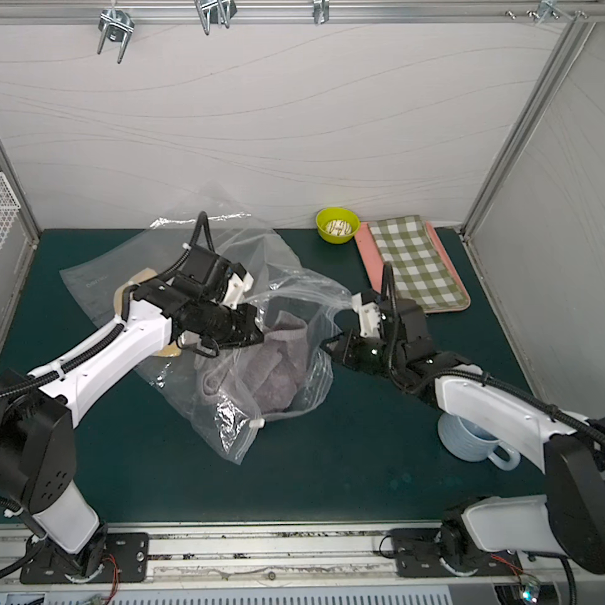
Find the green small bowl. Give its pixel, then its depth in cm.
(336, 225), 121.3 cm
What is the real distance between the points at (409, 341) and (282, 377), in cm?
26.8
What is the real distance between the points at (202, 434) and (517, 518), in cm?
48.7
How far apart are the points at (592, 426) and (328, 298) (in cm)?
40.4
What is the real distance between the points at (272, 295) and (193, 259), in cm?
18.8
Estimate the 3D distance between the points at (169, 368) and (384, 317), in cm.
46.1
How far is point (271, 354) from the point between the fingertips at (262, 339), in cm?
4.8
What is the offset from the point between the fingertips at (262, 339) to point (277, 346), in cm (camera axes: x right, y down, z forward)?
3.0, 1.9, 4.0
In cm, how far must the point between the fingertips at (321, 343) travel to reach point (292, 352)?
6.0
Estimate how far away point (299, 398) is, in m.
0.88
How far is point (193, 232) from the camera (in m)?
0.69
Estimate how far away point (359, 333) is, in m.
0.81
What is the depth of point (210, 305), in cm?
71.6
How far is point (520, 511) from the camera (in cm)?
55.2
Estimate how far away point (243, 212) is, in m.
1.24
